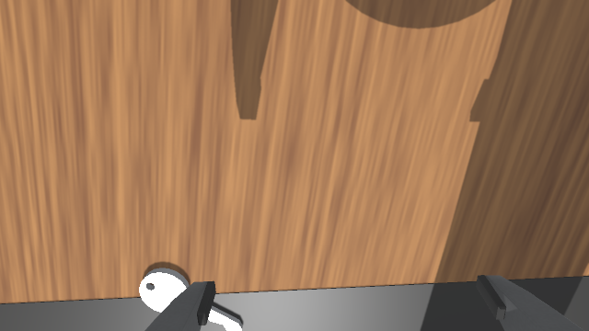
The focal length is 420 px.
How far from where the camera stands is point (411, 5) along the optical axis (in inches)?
5.41

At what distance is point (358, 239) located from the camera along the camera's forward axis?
0.558 feet

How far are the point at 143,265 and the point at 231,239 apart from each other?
1.66 inches

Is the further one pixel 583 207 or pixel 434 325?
pixel 434 325

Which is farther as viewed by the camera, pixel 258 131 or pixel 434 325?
pixel 434 325

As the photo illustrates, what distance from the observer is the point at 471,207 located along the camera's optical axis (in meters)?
0.16

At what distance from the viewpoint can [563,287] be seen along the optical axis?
0.565ft

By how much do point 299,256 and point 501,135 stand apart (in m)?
0.09

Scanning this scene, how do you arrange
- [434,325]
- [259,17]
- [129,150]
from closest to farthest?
1. [259,17]
2. [129,150]
3. [434,325]

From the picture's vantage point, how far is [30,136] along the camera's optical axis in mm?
162

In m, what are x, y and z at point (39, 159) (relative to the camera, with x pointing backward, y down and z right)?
(-0.166, -0.002, -0.101)

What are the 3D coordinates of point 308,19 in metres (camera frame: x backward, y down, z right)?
(-0.141, -0.049, 0.005)

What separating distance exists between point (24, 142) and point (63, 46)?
0.04 meters

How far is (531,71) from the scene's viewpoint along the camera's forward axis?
14.3cm

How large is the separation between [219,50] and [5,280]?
0.478ft

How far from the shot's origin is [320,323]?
0.611ft

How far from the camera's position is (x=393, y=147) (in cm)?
15.5
